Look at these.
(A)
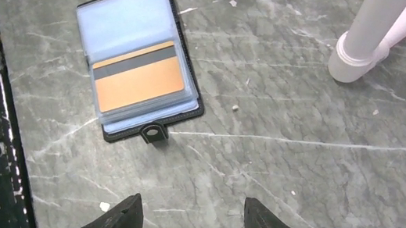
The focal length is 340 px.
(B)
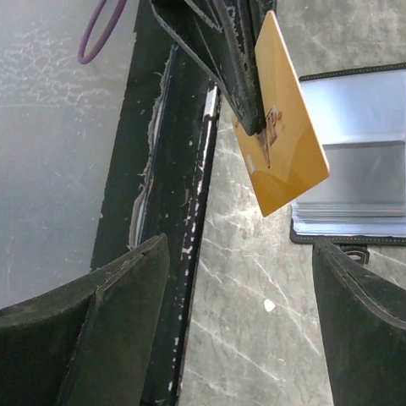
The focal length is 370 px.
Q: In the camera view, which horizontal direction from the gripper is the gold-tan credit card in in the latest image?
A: right
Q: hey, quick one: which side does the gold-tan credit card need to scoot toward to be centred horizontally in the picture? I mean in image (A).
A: right
